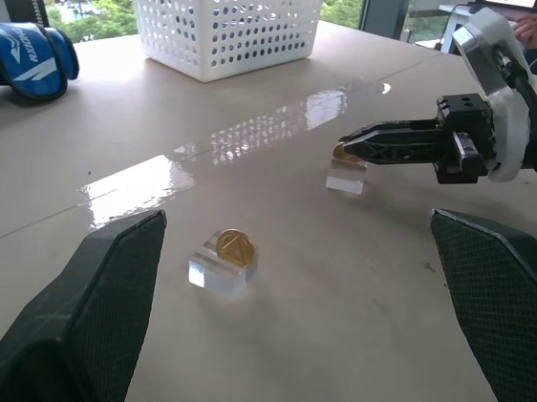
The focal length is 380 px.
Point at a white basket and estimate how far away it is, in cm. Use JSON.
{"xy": [226, 18], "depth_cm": 45.4}
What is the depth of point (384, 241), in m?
0.25
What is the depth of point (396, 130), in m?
0.27
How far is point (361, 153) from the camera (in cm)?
28.5
